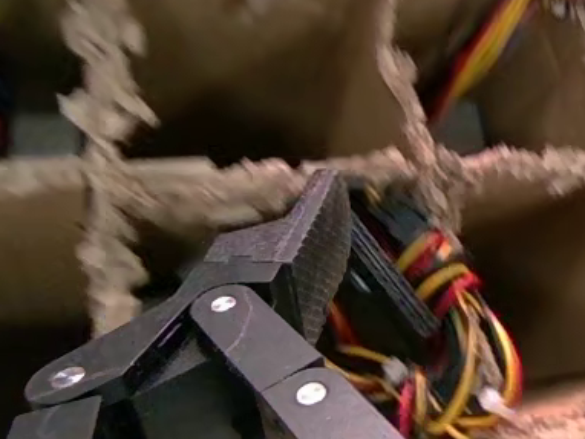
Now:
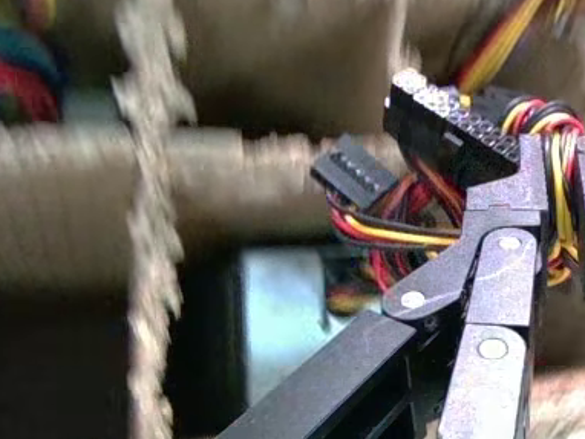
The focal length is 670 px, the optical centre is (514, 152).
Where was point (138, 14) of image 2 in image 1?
[87, 19]
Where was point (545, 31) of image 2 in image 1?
[545, 11]
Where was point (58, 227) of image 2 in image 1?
[8, 261]
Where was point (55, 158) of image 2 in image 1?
out of view
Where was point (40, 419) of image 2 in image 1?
out of view
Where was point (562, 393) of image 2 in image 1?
out of view
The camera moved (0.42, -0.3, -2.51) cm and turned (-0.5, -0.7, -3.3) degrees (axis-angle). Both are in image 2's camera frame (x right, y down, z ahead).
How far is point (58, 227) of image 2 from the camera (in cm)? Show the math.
Match in image 1: (8, 261)
Lens distortion: too large to triangulate
Depth ≈ 22.6 cm
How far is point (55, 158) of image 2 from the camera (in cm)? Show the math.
Match in image 1: out of view, so can't triangulate
Depth ≈ 18.7 cm
